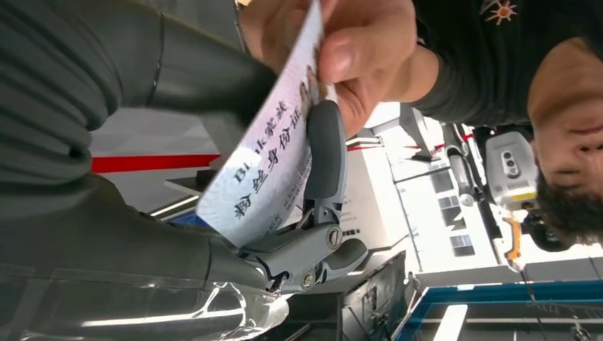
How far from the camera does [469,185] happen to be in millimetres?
1669

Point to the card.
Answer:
(270,156)

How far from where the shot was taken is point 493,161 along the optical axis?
1547 mm

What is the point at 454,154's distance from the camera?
173.6cm

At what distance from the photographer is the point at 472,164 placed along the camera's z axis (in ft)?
5.559
